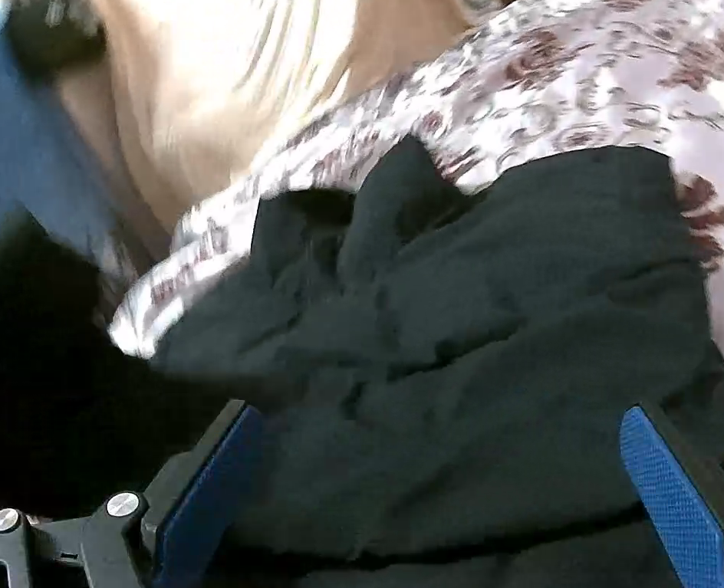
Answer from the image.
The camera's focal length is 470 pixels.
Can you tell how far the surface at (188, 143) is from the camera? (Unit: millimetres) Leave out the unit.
1237
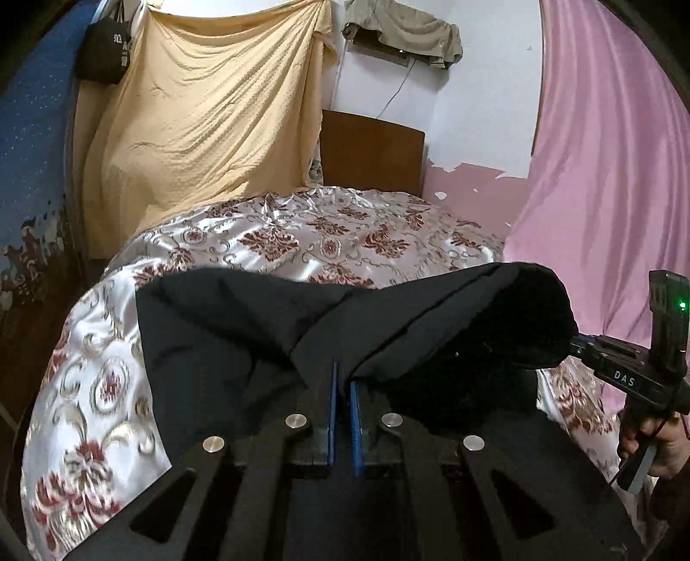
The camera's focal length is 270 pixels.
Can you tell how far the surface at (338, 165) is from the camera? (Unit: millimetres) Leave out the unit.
1442
